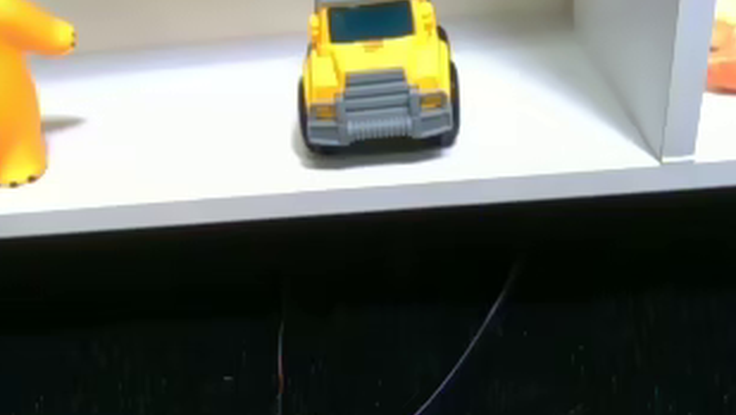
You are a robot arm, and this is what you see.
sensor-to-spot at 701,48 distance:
28.0 cm
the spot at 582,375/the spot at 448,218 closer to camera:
The spot at 582,375
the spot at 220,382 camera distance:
35.0 cm
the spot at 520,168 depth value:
30.1 cm
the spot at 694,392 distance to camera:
31.8 cm
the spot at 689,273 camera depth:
39.2 cm
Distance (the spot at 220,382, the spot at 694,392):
20.6 cm
